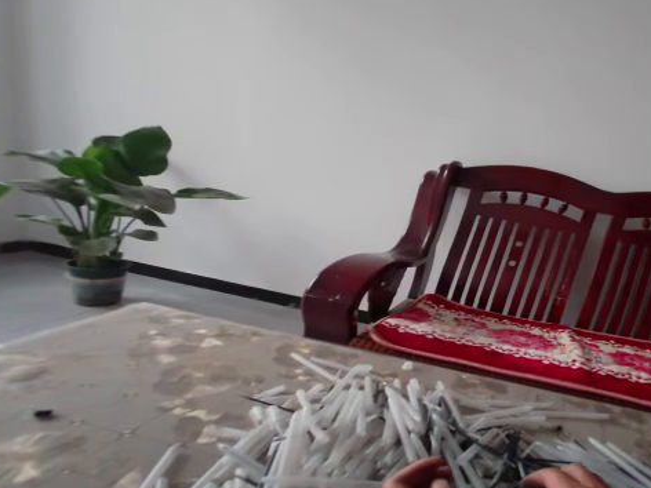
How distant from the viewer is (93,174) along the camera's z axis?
1758 mm

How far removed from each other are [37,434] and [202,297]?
1.60 metres

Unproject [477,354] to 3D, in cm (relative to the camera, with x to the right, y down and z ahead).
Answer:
(32.4, 33.3, 93.2)

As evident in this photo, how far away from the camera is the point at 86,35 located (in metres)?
1.80

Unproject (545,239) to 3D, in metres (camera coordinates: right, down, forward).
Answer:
(0.697, -0.028, 1.317)

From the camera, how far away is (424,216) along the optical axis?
146.2cm

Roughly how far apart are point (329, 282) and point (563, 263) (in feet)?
2.56

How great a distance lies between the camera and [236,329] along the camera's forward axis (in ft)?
2.70

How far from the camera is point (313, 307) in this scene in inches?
40.98

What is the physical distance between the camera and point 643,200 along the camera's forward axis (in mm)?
1193

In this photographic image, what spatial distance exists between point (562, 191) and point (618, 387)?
0.84m

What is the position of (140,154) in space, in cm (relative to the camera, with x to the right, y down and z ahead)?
(-57.0, -39.9, 185.8)

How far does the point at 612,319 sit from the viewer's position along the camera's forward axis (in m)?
1.20

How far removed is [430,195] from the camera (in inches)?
57.11

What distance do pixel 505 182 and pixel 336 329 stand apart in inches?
32.53

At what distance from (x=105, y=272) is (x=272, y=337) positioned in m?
1.47

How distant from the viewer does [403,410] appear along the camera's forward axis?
500 mm
